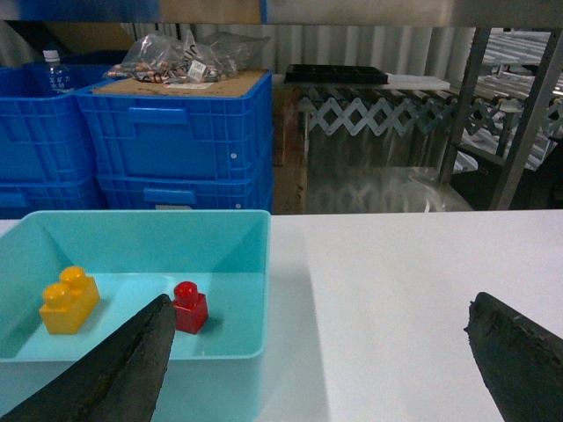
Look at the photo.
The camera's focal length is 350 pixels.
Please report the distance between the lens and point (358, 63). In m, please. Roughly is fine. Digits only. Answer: 2.04
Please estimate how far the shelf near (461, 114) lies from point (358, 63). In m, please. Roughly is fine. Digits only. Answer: 0.94
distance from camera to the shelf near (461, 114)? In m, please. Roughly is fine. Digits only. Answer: 1.29
